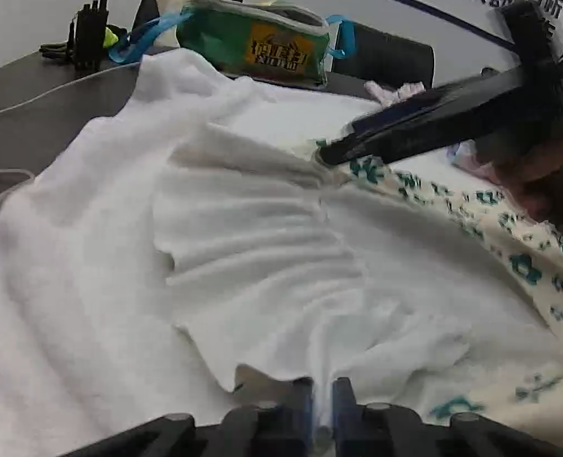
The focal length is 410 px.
please estimate depth for the white towel at (x=62, y=277)
Options: 19.4 cm | 10.5 cm | 35.7 cm
Answer:
19.4 cm
Relative to the camera, is the spot at pixel (x=34, y=441) nearer than the spot at pixel (x=417, y=223)?
Options: Yes | No
Answer:
Yes
What distance separates the spot at pixel (x=424, y=255) from the camera?
Options: 51.7 cm | 28.8 cm | 92.9 cm | 166.8 cm
Answer:
28.8 cm
What is the distance between the camera and the spot at pixel (x=556, y=216)?
Options: 38.0 cm | 11.8 cm | 17.4 cm | 25.7 cm
Answer:
25.7 cm
